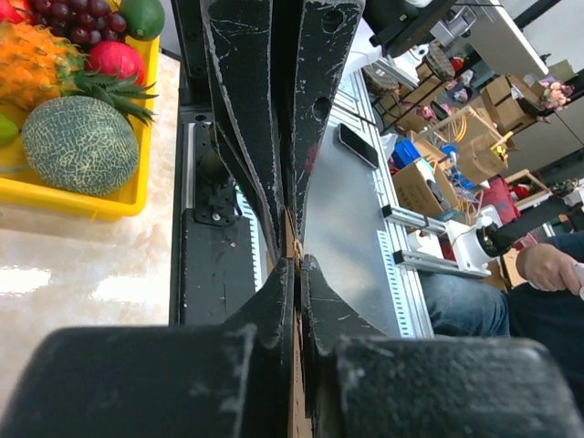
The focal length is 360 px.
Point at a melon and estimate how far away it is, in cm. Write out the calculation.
Position in the image: (79, 143)
Endpoints: (69, 189), (92, 97)
Size in the image = sqrt((92 - 69)^2 + (189 - 97)^2) = 95 px
Real size: about 10.5 cm
Depth = focal length * real size / size in the image = 360 * 10.5 / 95 = 39.8 cm
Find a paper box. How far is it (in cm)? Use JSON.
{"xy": [416, 198], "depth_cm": 250.5}
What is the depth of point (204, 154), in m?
0.595
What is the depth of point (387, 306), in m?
0.754
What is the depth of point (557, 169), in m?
4.050
